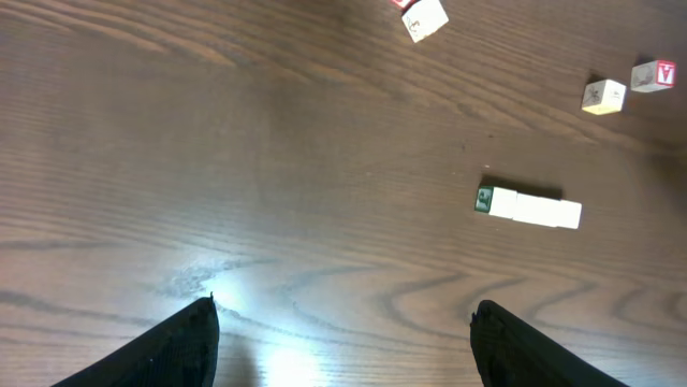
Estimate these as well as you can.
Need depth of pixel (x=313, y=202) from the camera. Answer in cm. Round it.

36cm or so.

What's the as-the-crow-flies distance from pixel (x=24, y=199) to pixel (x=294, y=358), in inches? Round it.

Roughly 11in.

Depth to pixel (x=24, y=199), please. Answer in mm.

It's roughly 299mm from the lens.

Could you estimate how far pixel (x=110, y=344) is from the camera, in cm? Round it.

Depth: 32cm.

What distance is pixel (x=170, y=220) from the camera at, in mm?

I'd estimate 328mm.

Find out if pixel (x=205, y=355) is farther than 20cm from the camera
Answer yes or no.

no

